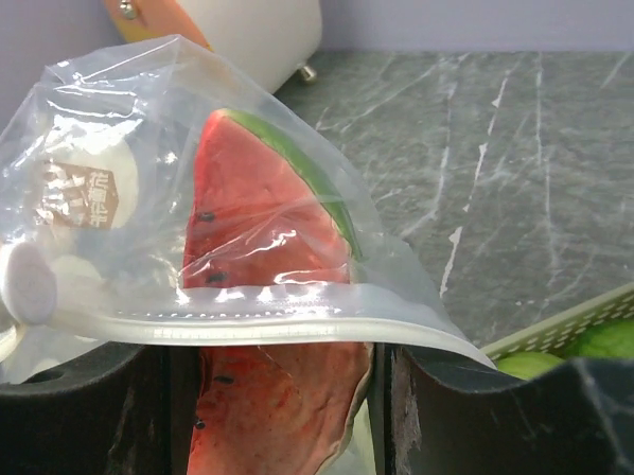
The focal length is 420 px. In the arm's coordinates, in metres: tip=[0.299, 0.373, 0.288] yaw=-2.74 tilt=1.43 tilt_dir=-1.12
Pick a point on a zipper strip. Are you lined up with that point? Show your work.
Zipper strip: at (274, 323)
Spot straight below the gripper: (294, 298)
Offset right in the image: about 0.008 m (measured in the arm's xy plane; from this camera angle, the point appears left of the landing spot)
Offset up in the image: about -0.023 m
Image right, in the arm's axes = (cos(yaw), sin(yaw)) = (cos(-2.74), sin(-2.74)) = (-0.920, -0.391)
Image up, in the arm's axes = (-sin(yaw), cos(yaw)) = (0.391, -0.920)
Move = offset right * image right + offset up * image up = 0.008 * (-0.920, -0.391) + (-0.023) * (0.391, -0.920) = (-0.016, 0.018) m
New position = tip + move = (0.299, 0.373) + (-0.016, 0.018) = (0.283, 0.391) m
Length of the move = sqrt((-0.016)^2 + 0.018^2) = 0.024 m
Lined up (within 0.02 m)? 0.024 >= 0.02, so no
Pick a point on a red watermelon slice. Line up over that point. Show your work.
Red watermelon slice: at (274, 424)
Spot straight below the gripper: (294, 298)
Offset right in the image: about -0.007 m
Offset up in the image: about -0.042 m
Image right, in the arm's axes = (cos(yaw), sin(yaw)) = (cos(-2.74), sin(-2.74)) = (-0.920, -0.391)
Image up, in the arm's axes = (-sin(yaw), cos(yaw)) = (0.391, -0.920)
Move = offset right * image right + offset up * image up = -0.007 * (-0.920, -0.391) + (-0.042) * (0.391, -0.920) = (-0.010, 0.041) m
New position = tip + move = (0.299, 0.373) + (-0.010, 0.041) = (0.289, 0.414) m
Length of the move = sqrt((-0.010)^2 + 0.041^2) = 0.042 m
Lined up to begin with (within 0.02 m)? 0.042 >= 0.02, so no
